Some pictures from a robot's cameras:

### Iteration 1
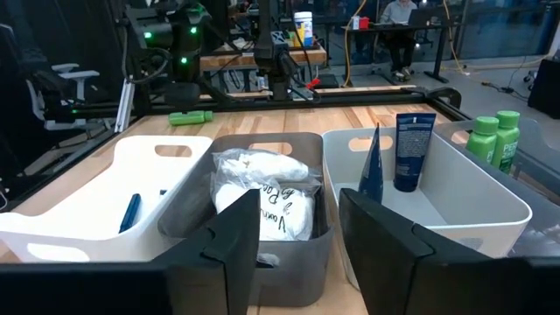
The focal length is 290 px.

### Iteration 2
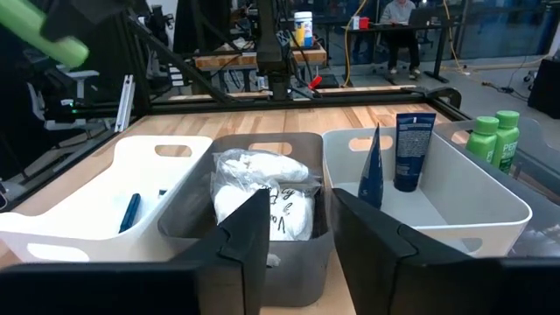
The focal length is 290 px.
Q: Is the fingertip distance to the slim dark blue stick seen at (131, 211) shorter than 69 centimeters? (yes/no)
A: yes
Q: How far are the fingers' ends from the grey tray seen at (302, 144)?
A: It measures 25 centimeters.
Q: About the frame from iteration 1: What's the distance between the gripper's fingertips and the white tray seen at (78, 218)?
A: The gap is 32 centimeters.

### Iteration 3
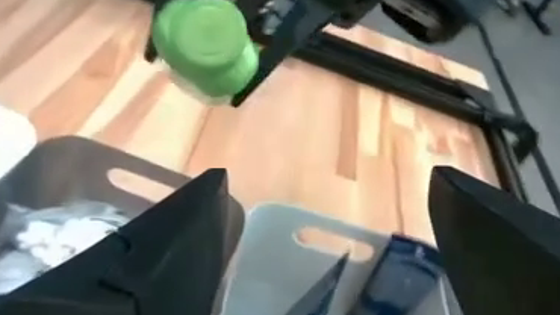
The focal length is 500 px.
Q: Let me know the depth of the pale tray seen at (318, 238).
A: The depth is 35 centimeters.
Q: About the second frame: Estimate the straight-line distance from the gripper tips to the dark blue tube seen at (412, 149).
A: My estimate: 29 centimeters.
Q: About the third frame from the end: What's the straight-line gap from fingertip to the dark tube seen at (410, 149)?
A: Approximately 28 centimeters.
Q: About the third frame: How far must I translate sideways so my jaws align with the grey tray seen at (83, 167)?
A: Looks like 15 centimeters left.
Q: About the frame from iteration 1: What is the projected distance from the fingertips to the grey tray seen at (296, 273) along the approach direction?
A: 7 centimeters forward.
